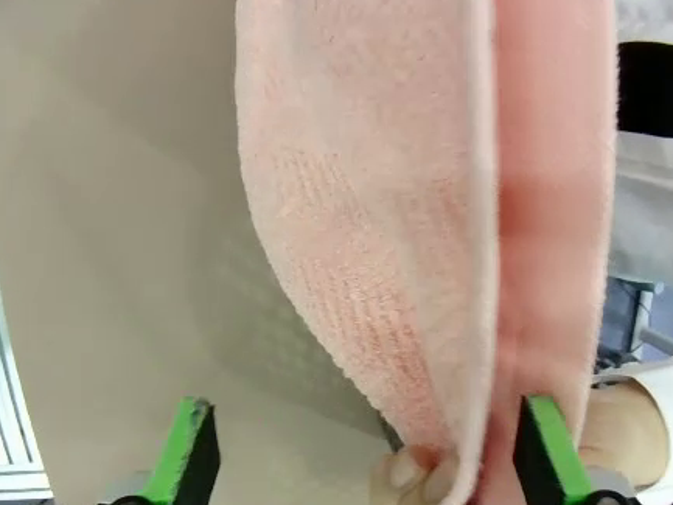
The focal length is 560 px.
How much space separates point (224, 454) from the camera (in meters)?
0.553

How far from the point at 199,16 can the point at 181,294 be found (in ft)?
0.814

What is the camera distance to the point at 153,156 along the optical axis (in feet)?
1.526

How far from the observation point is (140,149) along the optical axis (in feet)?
1.512

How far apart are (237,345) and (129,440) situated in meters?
0.150

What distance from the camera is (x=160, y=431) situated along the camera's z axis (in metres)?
0.527

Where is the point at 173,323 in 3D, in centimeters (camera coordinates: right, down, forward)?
(-15.1, 6.6, 50.6)

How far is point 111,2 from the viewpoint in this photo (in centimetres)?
42.1

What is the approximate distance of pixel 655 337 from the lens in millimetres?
1857

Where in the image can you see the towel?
[389,114]

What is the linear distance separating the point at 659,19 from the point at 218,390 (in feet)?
1.841

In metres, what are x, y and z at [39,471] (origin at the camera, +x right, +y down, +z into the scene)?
(-0.391, 0.286, 0.631)

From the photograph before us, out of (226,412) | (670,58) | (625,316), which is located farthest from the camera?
(625,316)

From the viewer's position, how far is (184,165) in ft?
1.557

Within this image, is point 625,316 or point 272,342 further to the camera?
point 625,316

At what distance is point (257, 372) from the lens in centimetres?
54.1

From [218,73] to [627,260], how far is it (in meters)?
0.465

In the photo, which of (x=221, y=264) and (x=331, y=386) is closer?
(x=221, y=264)
